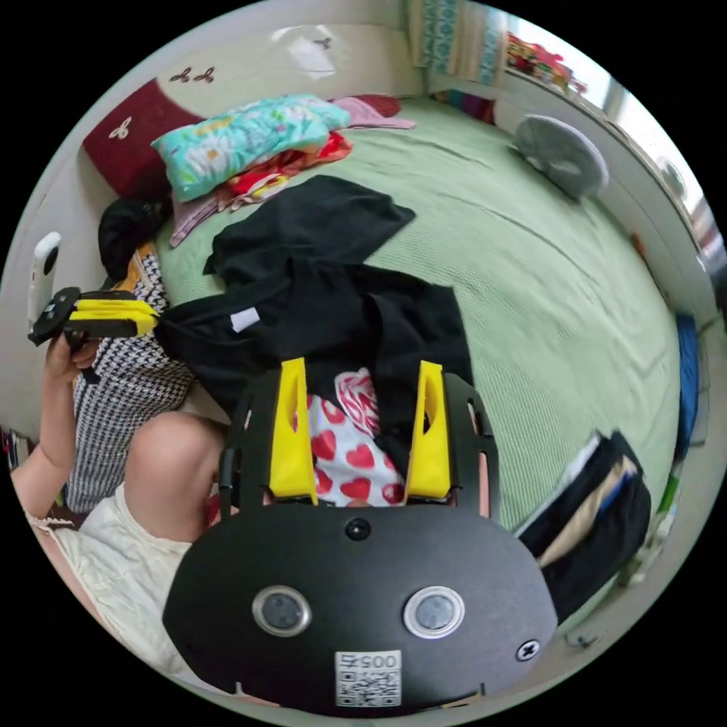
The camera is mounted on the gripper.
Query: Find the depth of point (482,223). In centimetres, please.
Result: 33.3 centimeters
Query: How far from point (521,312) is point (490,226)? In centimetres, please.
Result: 20.0 centimeters
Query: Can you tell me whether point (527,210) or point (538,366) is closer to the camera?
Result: point (538,366)
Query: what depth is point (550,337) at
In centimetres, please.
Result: 27.9 centimeters
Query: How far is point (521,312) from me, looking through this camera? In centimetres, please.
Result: 29.1 centimeters
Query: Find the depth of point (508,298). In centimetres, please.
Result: 29.6 centimeters
